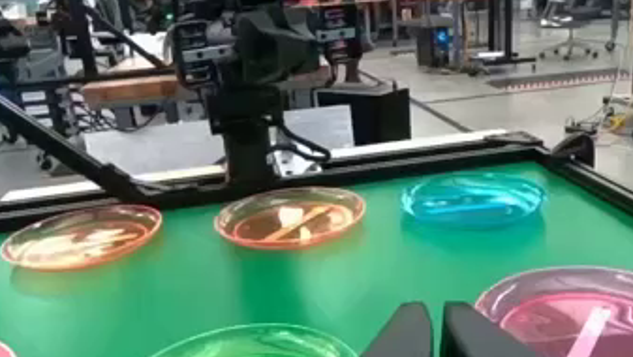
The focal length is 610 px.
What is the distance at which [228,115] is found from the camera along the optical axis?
0.71m

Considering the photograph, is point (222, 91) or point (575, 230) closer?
point (575, 230)

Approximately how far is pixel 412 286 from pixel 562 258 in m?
0.14

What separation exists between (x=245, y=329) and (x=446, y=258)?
7.67 inches

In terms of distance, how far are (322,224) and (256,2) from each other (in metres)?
0.22

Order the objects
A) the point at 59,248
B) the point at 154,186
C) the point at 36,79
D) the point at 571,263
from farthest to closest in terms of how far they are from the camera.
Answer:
the point at 36,79, the point at 154,186, the point at 59,248, the point at 571,263

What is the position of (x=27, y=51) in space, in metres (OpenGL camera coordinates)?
(-1.017, 0.442, -2.284)

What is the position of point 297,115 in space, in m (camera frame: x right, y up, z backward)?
(-0.057, 0.201, -2.020)

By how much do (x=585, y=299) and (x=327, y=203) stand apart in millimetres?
318

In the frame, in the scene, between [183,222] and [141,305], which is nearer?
[141,305]

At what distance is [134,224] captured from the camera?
2.266ft

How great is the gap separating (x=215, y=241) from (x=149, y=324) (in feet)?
0.56

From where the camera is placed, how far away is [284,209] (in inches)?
26.77

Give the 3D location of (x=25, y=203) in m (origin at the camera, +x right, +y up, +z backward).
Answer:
(-0.356, -0.033, -0.776)

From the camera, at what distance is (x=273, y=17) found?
0.57 m

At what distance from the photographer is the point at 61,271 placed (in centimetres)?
60.1

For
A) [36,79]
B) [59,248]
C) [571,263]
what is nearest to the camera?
[571,263]

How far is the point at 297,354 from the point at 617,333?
0.22 meters

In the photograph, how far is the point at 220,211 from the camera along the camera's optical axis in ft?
2.21

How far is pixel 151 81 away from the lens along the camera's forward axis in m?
2.16

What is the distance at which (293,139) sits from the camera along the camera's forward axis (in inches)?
31.00

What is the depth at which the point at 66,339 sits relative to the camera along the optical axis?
0.47m
